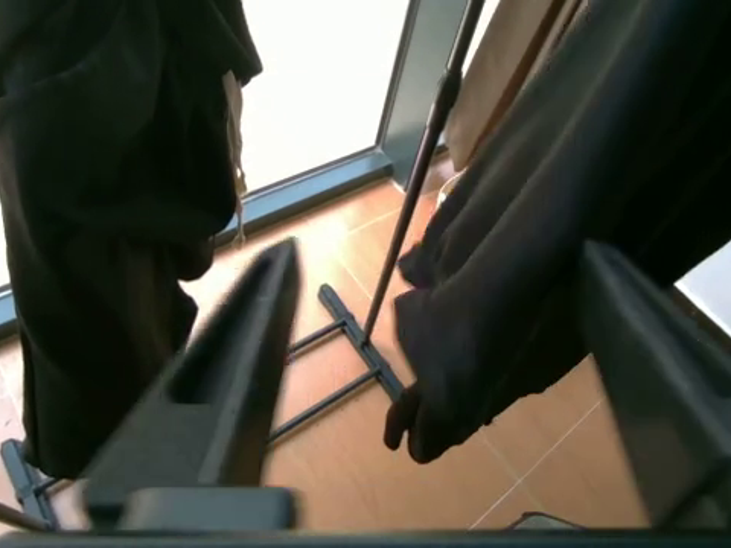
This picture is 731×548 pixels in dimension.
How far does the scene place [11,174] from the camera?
216 millimetres

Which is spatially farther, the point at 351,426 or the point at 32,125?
the point at 351,426

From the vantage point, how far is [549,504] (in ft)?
3.858

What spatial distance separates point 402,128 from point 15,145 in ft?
4.732

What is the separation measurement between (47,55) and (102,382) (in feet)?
0.681

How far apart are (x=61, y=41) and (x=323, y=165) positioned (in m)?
1.479

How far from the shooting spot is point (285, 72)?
53.13 inches

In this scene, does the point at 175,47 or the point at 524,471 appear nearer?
the point at 175,47

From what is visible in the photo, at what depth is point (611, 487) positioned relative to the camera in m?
1.217

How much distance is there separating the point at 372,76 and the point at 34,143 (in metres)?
1.424

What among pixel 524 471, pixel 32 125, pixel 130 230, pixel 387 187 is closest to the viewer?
pixel 32 125

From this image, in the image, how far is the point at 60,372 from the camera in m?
0.316

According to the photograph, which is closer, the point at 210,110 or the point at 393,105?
the point at 210,110

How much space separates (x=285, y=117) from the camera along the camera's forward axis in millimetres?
1471

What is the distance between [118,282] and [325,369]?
1041 millimetres

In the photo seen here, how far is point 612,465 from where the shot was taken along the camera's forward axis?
1253 mm

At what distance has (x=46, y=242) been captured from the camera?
235 mm

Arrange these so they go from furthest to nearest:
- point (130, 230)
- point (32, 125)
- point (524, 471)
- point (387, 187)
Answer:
point (387, 187)
point (524, 471)
point (130, 230)
point (32, 125)

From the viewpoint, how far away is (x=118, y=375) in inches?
13.53

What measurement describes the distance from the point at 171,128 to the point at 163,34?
0.064 m

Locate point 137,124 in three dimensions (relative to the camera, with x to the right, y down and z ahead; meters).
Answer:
(-0.115, -0.076, 0.260)

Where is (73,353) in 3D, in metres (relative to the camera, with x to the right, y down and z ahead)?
(-0.171, 0.047, 0.303)

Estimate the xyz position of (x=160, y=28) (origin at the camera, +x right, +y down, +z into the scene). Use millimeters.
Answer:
(-118, -143, 296)
